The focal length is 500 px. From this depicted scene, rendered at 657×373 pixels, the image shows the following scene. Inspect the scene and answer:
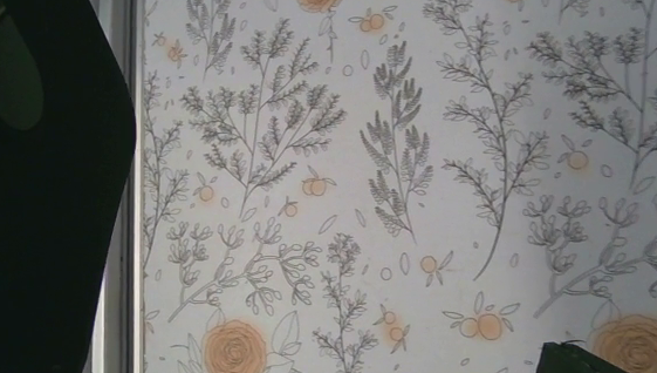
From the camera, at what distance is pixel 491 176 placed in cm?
26.4

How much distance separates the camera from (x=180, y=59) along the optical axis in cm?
32.0

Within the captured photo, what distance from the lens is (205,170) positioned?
0.304 metres

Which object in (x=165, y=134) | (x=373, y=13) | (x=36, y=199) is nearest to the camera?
(x=36, y=199)

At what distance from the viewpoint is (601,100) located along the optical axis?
257 millimetres

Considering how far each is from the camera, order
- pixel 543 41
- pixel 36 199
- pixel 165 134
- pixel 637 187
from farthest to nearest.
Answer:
pixel 165 134
pixel 543 41
pixel 637 187
pixel 36 199

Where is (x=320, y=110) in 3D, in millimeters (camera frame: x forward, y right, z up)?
(292, -5, 43)

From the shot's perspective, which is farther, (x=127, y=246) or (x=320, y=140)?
(x=127, y=246)

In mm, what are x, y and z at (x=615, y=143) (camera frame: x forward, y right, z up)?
(253, 140, 21)

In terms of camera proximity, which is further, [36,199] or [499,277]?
[499,277]

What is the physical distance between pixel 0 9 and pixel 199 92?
0.261m

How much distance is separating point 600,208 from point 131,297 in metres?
0.267

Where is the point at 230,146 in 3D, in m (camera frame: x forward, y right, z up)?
(0.303, -0.060, 0.024)

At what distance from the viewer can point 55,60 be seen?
0.221ft

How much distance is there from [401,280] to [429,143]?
7.5cm

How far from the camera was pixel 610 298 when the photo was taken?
0.244 m

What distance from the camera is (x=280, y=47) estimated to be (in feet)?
0.998

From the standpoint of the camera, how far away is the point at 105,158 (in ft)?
0.260

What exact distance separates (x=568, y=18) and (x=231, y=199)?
0.207 metres

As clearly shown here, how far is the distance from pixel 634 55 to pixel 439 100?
95 millimetres

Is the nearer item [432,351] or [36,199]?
[36,199]

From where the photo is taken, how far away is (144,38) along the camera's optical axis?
1.081 ft
